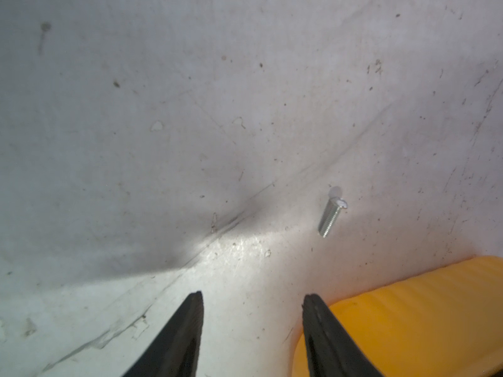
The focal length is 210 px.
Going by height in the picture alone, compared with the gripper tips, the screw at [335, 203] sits higher.
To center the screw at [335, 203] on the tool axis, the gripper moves 4.5 centimeters right and 2.6 centimeters up.
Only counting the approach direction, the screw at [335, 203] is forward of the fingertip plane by 4.1 centimeters.
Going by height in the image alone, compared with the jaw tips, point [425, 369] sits lower.
